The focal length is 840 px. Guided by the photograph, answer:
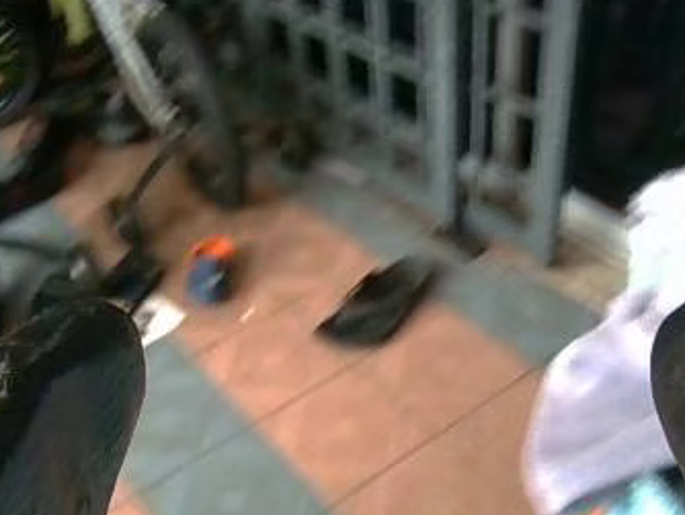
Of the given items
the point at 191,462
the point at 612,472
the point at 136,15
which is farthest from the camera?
the point at 136,15

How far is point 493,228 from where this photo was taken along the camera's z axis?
132.7cm

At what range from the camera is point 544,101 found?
1.15 meters

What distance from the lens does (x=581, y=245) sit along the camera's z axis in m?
1.32

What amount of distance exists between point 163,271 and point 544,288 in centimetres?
62.5

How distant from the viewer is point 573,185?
1337 millimetres

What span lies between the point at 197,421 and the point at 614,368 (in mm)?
898

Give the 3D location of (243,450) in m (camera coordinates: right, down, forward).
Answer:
(-0.133, 0.261, 1.100)

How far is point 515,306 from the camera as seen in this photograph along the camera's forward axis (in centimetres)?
124.1

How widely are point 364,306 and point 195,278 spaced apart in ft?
0.93

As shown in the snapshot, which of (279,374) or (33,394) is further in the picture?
(279,374)

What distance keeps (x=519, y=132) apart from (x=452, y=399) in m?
0.43

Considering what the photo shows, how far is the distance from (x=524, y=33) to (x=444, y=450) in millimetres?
593

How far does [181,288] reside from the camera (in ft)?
4.46

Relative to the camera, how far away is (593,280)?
1.26 meters

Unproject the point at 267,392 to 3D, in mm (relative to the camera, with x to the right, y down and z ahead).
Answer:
(-106, 195, 1171)

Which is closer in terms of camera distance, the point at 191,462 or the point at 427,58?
the point at 191,462

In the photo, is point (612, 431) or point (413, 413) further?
point (413, 413)

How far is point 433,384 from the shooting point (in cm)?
114.8

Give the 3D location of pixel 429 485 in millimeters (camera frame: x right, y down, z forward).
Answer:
(111, 290, 1029)

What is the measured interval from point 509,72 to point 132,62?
691 mm

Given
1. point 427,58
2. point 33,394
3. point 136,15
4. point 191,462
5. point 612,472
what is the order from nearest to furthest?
point 33,394 → point 612,472 → point 191,462 → point 427,58 → point 136,15

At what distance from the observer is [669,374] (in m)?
0.10
